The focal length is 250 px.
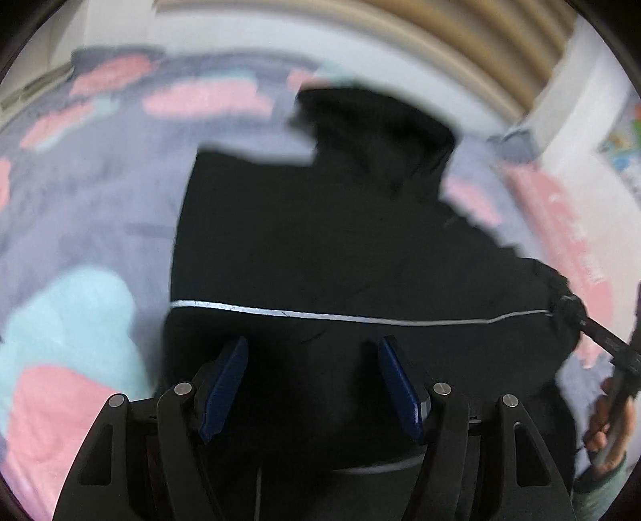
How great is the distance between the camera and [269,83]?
43.4cm

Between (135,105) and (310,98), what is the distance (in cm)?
32.5

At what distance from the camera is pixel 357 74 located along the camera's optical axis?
59.4 centimetres

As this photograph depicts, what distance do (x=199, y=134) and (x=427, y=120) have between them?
362 mm

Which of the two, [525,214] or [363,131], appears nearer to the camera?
[363,131]

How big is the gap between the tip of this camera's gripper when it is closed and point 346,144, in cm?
27.6

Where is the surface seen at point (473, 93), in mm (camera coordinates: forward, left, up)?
(586, -582, 663)

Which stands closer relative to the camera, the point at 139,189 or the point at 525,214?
the point at 139,189

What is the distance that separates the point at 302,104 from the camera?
0.303 metres

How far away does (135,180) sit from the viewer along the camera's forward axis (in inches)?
8.17

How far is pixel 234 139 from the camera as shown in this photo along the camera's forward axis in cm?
29.0

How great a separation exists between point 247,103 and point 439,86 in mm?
696

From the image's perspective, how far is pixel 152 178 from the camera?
0.710ft

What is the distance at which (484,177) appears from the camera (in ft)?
1.839

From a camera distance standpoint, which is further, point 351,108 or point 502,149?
point 502,149

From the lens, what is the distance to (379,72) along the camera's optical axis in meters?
0.583

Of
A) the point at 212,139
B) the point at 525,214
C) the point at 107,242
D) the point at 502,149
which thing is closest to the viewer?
the point at 107,242

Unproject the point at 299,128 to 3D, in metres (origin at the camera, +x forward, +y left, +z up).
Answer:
(0.342, 0.025, 0.228)

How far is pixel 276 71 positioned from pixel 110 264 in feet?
1.968

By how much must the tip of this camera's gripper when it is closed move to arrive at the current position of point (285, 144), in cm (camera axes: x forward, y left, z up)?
(18.7, 4.4, 21.9)

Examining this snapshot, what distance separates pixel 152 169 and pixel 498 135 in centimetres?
118.1

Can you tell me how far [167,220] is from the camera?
19.5 cm

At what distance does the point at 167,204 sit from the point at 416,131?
389 mm

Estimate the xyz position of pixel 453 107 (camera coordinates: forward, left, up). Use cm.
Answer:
(65.8, -51.1, 61.6)

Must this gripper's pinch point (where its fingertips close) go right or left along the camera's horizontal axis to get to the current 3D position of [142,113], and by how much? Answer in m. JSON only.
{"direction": "left", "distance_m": 0.285}

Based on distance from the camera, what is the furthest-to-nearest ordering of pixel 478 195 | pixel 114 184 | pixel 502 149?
pixel 502 149 → pixel 478 195 → pixel 114 184
